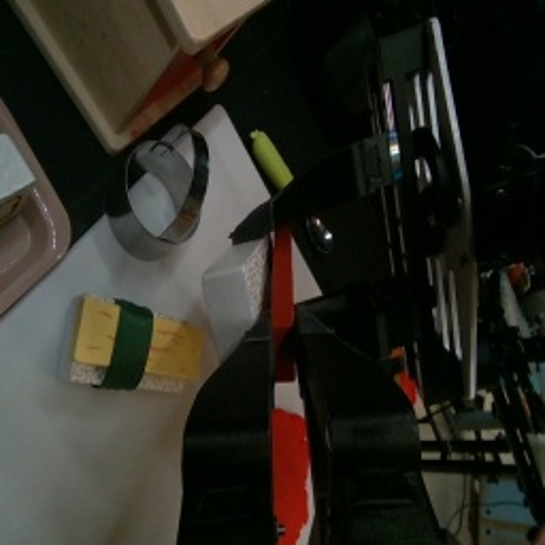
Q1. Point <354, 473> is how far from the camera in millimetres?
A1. 72 mm.

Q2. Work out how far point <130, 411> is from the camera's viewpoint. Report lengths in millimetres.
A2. 215 mm.

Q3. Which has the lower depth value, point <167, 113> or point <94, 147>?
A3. Point <94, 147>.

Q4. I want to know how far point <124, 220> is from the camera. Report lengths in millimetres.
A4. 217 mm.

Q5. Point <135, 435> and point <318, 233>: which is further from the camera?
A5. Point <318, 233>.

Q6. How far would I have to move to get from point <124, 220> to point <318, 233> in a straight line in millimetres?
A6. 247 mm.

